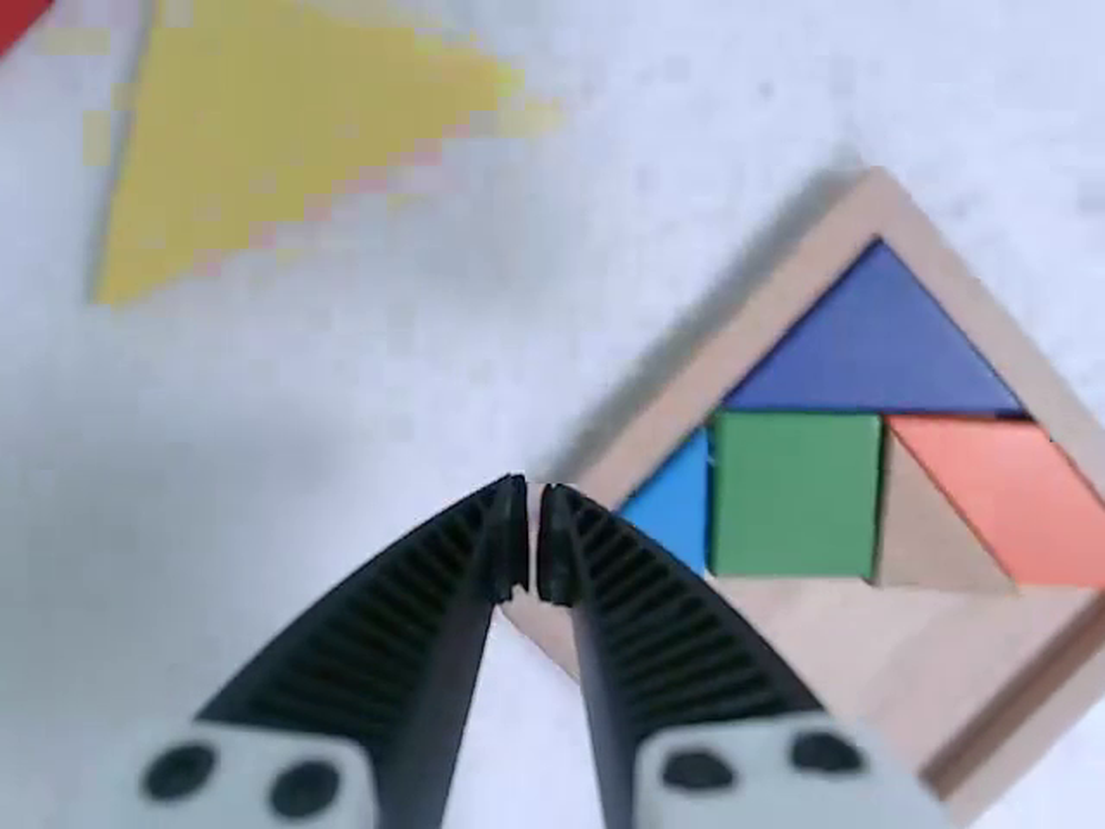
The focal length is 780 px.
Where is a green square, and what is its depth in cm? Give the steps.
Location: (795, 493)
Edge pixels: (711, 493), (880, 496)
Span in the image = sqrt((880 - 711)^2 + (496 - 493)^2) = 169 px
Actual span ≈ 3.7 cm
Distance = focal length * actual span / span in the image = 780 * 3.7 / 169 = 17.1 cm
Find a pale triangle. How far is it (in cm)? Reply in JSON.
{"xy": [933, 541], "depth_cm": 16.9}
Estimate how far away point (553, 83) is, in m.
0.16
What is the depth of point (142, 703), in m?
0.17
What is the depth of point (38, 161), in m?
0.15
